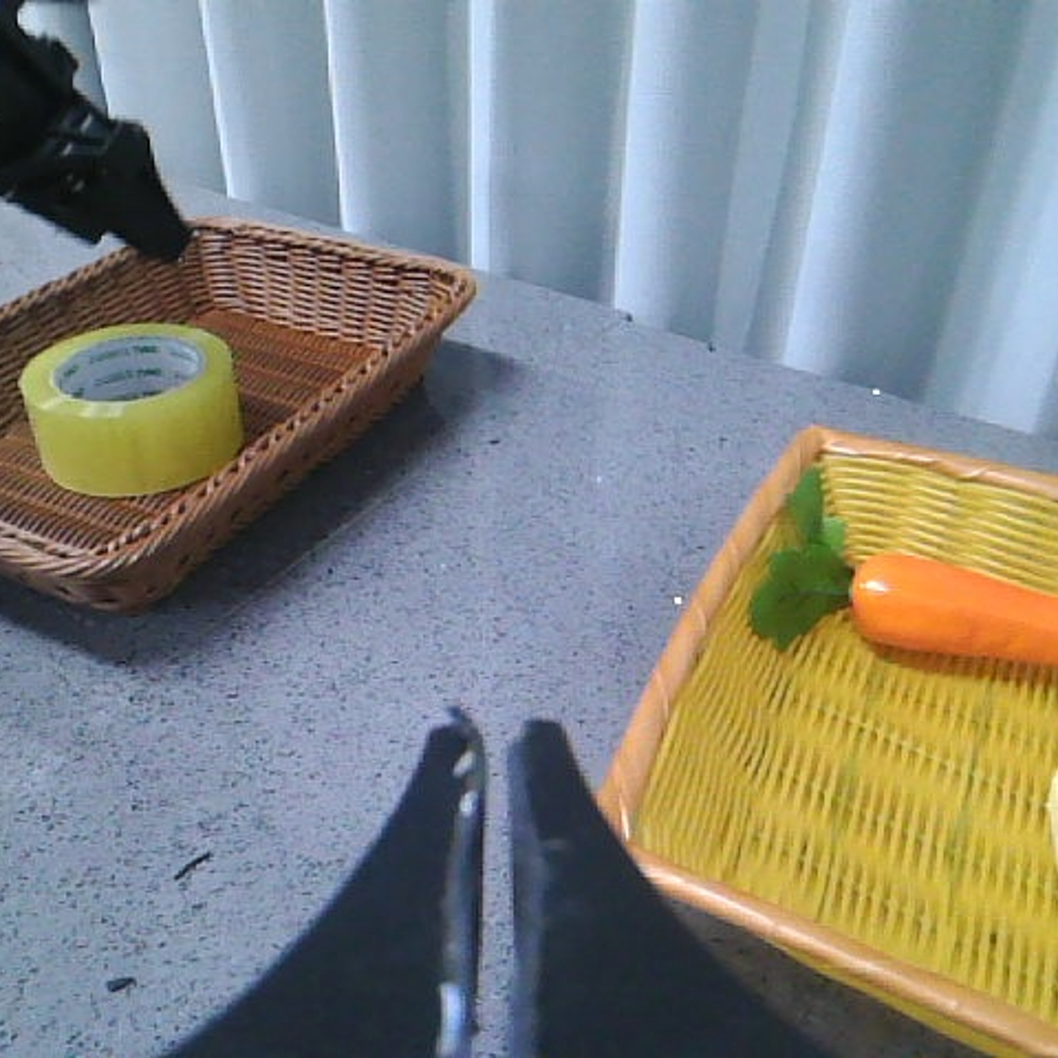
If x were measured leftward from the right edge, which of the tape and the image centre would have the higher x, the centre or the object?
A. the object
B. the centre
A
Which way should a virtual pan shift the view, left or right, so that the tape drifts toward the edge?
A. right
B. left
A
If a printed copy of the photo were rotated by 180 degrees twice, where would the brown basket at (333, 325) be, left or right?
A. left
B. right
A
